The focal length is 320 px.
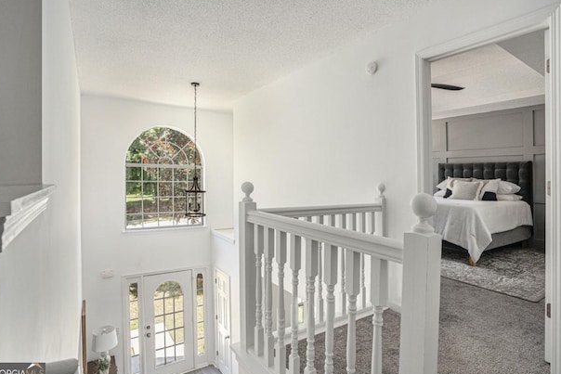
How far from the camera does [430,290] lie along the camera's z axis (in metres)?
0.93

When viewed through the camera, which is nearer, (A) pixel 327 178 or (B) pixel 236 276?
(A) pixel 327 178

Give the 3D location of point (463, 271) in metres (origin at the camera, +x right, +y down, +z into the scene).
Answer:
(1.97, 0.91, 3.49)

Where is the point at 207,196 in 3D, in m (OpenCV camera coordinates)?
(-1.38, 0.18, 6.18)

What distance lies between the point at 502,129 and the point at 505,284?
336 centimetres

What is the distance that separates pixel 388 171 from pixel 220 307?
179 inches

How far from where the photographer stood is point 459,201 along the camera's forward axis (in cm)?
455

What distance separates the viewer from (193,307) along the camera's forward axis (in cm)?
607

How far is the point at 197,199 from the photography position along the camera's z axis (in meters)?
6.14

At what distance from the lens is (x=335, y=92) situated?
3.25 m

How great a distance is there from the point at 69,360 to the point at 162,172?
5548 mm

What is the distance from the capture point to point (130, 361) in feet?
17.9

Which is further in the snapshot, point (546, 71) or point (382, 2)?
point (382, 2)

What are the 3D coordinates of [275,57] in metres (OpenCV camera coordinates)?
(-0.05, -1.38, 3.42)

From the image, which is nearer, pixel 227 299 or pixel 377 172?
pixel 377 172

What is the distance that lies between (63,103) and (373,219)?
7.66 feet

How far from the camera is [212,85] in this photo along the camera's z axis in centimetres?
444

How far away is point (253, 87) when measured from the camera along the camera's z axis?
4577mm

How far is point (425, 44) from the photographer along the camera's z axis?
94.3 inches

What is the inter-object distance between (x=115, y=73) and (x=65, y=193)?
2296 mm

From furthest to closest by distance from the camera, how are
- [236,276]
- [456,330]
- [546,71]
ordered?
[236,276] > [456,330] > [546,71]

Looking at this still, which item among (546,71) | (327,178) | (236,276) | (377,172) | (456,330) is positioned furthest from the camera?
(236,276)

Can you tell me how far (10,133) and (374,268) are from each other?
45.6 inches
